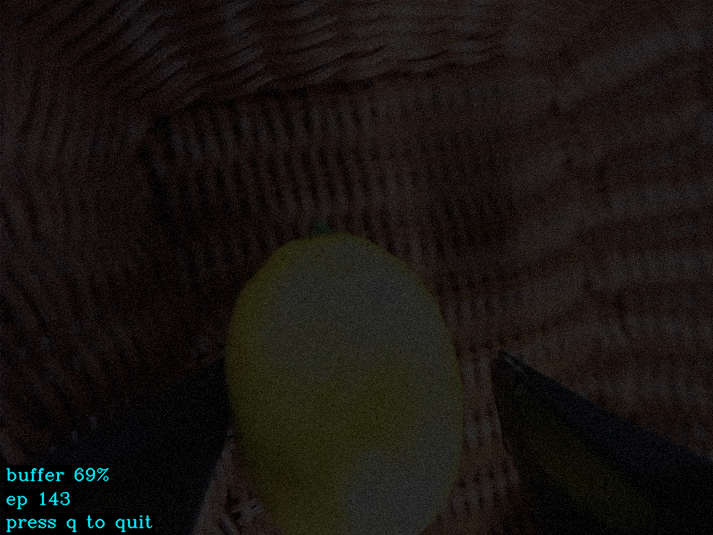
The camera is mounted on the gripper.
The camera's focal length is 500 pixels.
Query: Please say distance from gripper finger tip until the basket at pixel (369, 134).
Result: 7.7 cm.
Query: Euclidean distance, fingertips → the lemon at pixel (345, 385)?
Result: 2.7 cm.
